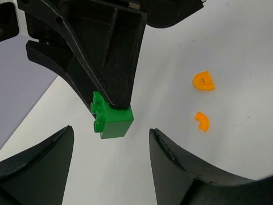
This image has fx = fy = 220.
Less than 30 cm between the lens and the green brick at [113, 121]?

yes

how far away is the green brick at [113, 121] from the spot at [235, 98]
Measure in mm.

388

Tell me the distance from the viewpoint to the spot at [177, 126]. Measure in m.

0.47

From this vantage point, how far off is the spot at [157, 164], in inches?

5

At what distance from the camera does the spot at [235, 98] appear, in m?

0.47

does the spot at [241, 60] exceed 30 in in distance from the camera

no

